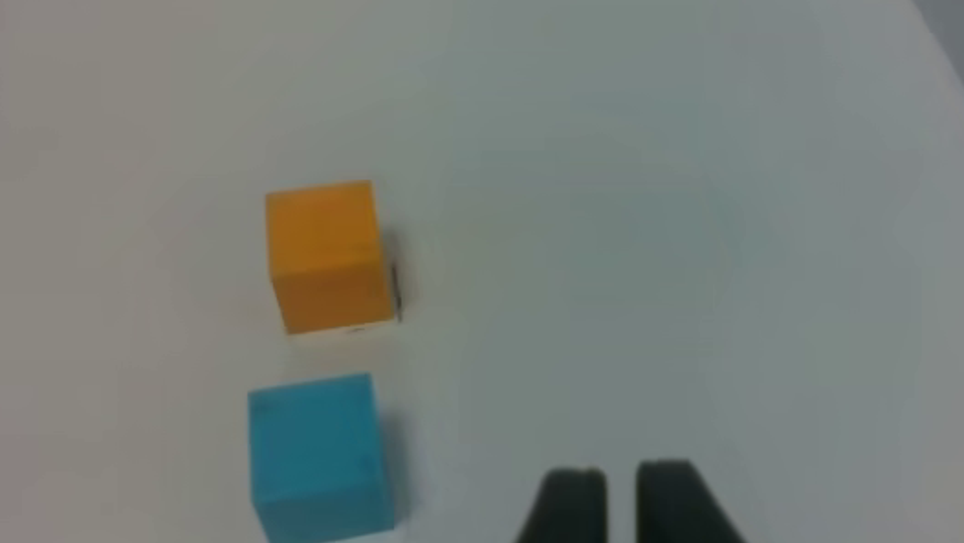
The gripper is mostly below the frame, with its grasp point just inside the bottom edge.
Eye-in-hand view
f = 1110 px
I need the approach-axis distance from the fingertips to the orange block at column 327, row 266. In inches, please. 10.9 inches.
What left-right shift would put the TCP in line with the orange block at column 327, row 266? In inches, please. Left 3.3 inches.
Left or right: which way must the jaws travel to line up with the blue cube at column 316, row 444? Left.
